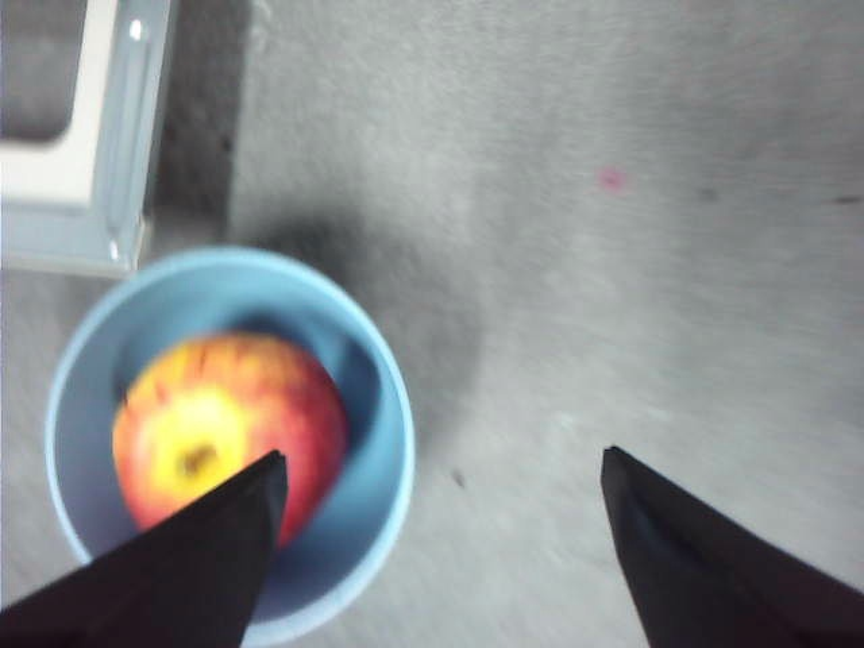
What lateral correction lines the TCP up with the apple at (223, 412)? left by 7 centimeters
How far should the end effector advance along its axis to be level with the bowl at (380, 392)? around 10 centimeters
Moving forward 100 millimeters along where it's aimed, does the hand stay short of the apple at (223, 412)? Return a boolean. false
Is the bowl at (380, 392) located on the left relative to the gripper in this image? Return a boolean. true
